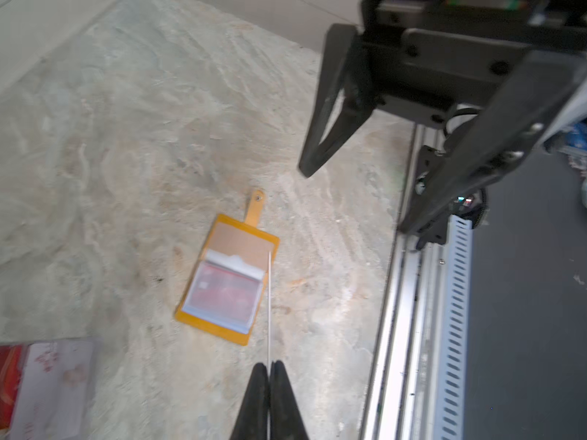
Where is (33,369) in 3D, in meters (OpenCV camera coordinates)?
(-0.271, 0.145, 0.218)

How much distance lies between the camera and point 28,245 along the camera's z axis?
30.2cm

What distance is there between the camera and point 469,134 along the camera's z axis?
0.387 feet

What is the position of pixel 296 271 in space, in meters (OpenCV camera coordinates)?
(0.002, 0.076, 0.385)

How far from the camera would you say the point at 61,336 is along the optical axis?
271mm

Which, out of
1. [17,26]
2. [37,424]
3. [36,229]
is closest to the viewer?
[37,424]

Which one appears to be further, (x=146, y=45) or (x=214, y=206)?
(x=146, y=45)

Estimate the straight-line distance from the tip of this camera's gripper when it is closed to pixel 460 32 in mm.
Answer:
162

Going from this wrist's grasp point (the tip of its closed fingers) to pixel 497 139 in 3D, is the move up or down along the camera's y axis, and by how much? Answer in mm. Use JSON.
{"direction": "up", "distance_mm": 87}

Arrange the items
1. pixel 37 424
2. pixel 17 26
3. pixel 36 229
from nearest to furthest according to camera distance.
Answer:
1. pixel 37 424
2. pixel 36 229
3. pixel 17 26

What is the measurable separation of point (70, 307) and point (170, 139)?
0.948ft

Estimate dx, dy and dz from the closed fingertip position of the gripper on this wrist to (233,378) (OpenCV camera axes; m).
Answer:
(-0.067, 0.137, 0.213)

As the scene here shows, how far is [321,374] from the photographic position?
13.12 inches

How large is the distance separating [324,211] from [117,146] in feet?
1.215

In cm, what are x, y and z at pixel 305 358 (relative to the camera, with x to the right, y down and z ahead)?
(1.5, 18.1, 33.6)

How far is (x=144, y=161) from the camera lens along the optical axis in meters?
0.397

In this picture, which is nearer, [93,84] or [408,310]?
[408,310]

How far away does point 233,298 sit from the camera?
33.0 centimetres

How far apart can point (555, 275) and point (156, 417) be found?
0.687 metres

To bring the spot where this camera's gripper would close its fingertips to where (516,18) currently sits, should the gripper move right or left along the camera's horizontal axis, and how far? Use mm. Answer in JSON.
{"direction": "right", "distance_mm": 101}

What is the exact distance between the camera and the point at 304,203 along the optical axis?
1.445ft

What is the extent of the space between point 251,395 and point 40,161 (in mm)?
501

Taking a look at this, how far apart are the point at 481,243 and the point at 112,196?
64.4cm

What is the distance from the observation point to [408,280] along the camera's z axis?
0.423 m

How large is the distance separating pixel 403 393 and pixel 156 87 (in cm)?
64.0

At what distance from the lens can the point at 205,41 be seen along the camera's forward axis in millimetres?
552
